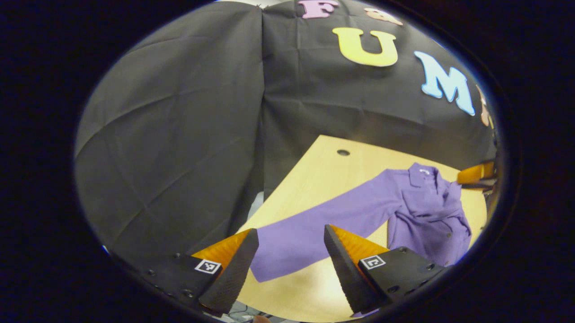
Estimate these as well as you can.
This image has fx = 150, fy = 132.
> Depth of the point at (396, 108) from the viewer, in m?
0.513 metres.
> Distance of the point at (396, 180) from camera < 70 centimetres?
Yes.
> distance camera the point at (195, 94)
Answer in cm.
49.4 centimetres.
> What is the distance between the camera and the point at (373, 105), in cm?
57.9 centimetres.
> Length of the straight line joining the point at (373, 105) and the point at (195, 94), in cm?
87.6 centimetres.
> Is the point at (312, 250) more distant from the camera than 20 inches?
No.
